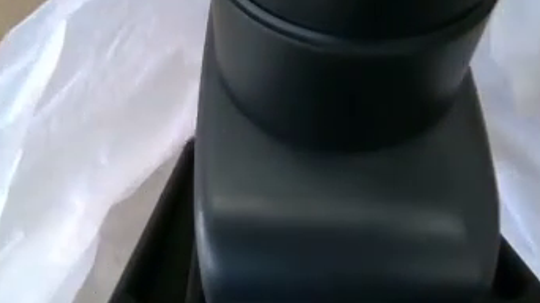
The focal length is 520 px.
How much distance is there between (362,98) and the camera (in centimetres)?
6.1

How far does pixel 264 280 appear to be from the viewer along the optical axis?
0.220 feet

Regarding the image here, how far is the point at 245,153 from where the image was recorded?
0.069 metres

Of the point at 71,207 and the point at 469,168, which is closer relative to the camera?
the point at 469,168

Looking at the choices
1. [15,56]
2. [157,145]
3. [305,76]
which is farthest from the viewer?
[157,145]

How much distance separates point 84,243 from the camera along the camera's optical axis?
0.230 metres

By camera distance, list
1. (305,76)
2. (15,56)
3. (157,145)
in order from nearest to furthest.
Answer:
(305,76)
(15,56)
(157,145)

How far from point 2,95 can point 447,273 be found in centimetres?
16.2

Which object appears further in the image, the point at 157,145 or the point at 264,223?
the point at 157,145

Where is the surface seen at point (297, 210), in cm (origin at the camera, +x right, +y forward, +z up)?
(0.4, 6.6, -0.8)

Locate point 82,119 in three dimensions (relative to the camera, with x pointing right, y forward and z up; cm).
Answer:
(-7.8, 21.2, 1.3)

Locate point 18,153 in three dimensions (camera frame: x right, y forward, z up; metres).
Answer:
(-0.095, 0.191, -0.001)

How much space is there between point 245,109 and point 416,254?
0.030 metres

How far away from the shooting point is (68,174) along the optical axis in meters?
0.219

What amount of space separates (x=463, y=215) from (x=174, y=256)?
0.049m

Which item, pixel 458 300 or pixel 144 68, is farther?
pixel 144 68

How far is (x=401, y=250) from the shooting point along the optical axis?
0.066 metres

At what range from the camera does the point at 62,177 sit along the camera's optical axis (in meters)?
0.217

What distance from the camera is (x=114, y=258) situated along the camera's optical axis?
0.235 m

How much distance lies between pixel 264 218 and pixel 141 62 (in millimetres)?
162

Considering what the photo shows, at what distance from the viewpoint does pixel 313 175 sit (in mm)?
68
